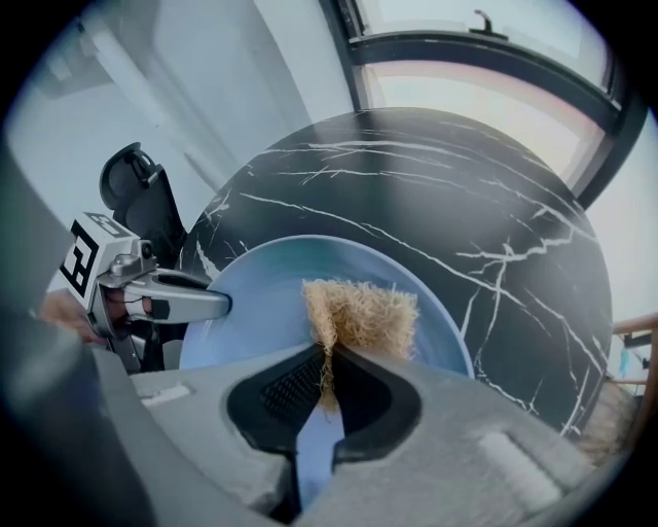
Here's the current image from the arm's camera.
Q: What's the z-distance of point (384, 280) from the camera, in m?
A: Roughly 0.111 m
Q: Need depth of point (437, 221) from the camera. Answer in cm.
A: Roughly 13.2 cm
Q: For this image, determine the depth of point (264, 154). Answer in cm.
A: Roughly 35.9 cm
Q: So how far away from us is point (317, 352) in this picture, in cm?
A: Roughly 9.3 cm
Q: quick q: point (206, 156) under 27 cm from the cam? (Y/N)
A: N
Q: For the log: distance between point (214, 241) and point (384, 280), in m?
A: Roughly 0.288 m
